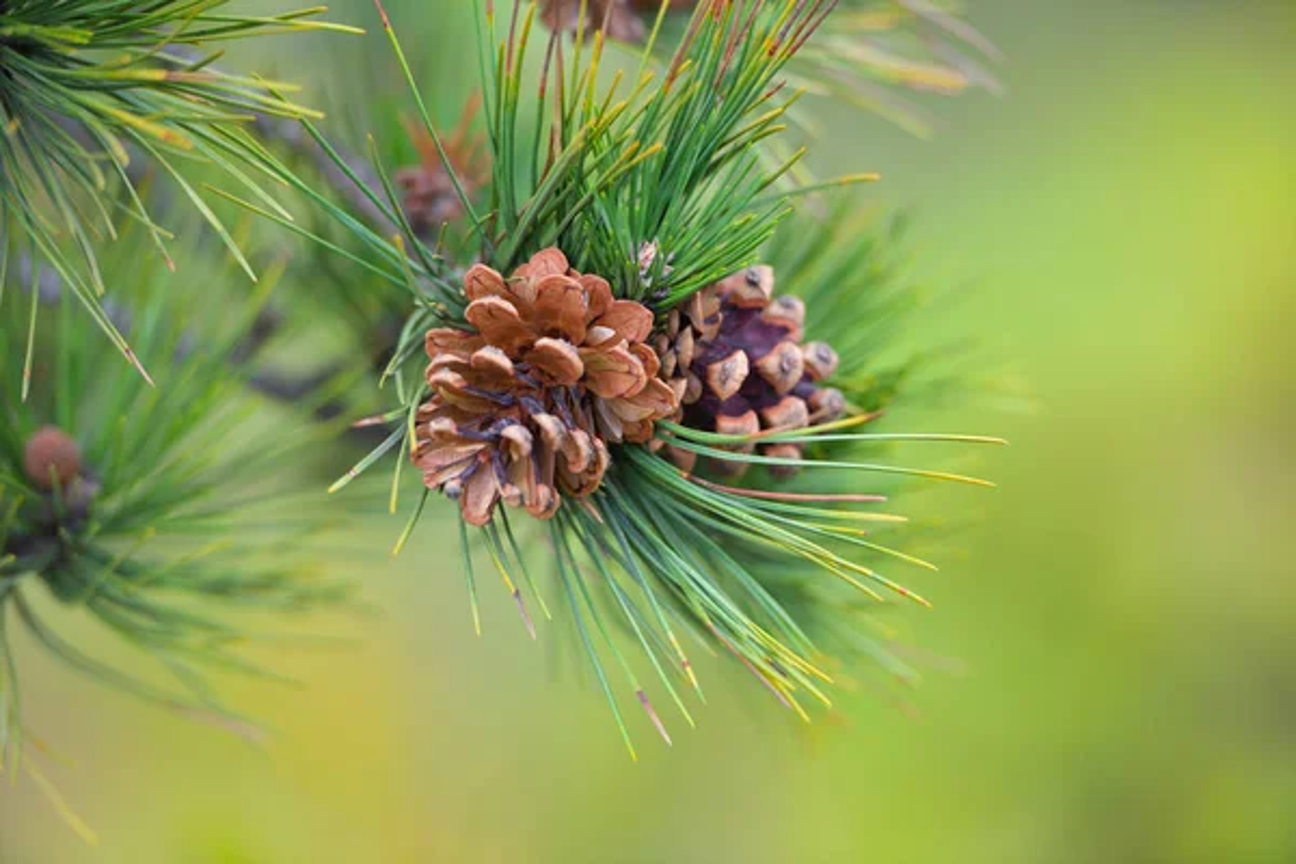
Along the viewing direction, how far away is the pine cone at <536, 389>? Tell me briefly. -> The z-distance from the camera to the pine cone at <536, 389> is 11.8 in.
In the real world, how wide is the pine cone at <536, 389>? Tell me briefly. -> The physical width of the pine cone at <536, 389> comes out to 1.7 in.
